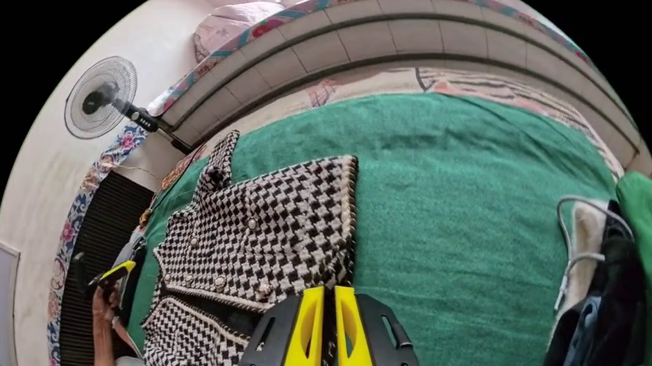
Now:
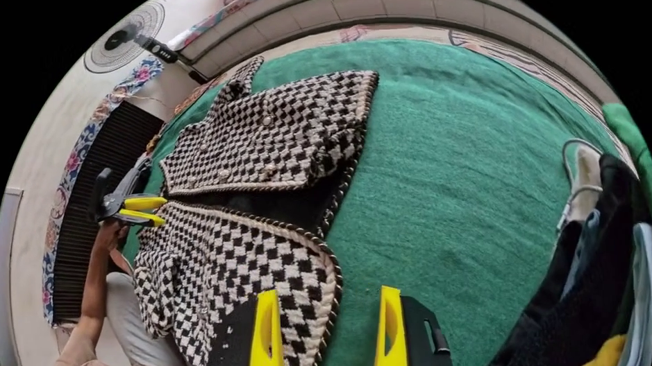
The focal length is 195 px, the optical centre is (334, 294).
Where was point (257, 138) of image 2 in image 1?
[246, 245]
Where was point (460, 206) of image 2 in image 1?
[457, 320]
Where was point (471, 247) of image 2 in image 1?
[469, 359]
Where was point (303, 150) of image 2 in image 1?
[294, 268]
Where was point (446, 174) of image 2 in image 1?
[441, 285]
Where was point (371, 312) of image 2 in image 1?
out of view
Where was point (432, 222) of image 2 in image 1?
[431, 343]
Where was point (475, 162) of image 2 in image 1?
[471, 262]
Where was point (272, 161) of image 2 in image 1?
[265, 276]
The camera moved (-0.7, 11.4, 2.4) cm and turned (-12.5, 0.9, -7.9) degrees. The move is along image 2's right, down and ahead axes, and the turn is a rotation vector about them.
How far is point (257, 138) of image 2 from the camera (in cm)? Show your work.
Match in image 1: (246, 245)
Lens distortion: too large to triangulate
Estimated depth ≈ 30.4 cm
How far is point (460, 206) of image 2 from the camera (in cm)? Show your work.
Match in image 1: (457, 320)
Lens distortion: too large to triangulate
Estimated depth ≈ 19.9 cm
